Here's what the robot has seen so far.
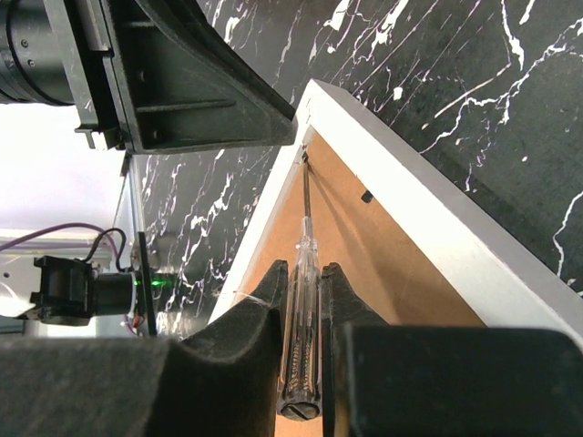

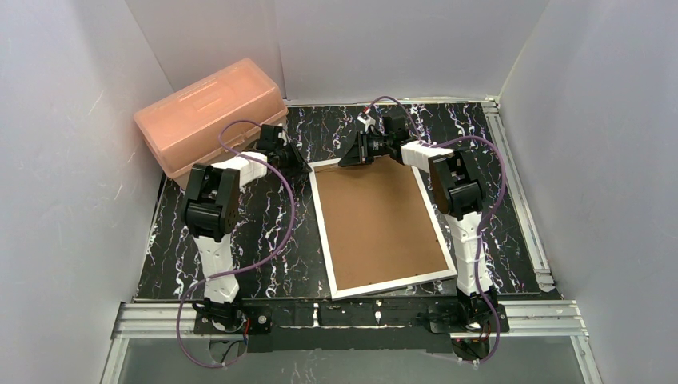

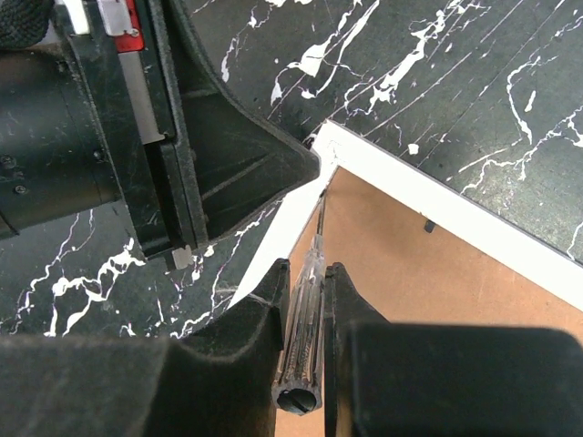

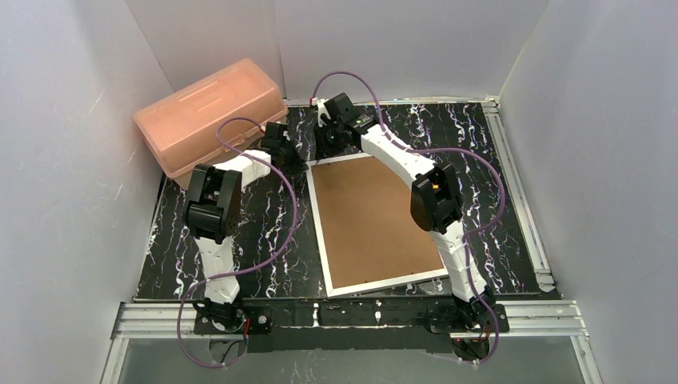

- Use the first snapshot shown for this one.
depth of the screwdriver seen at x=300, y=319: 4.6 inches
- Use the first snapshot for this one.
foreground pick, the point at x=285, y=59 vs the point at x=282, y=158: the point at x=282, y=158
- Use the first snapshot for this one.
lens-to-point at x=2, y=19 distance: 8.1 inches
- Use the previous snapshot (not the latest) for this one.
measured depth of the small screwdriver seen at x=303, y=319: 4.7 inches
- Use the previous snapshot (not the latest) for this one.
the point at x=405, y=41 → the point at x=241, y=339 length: 7.8 inches
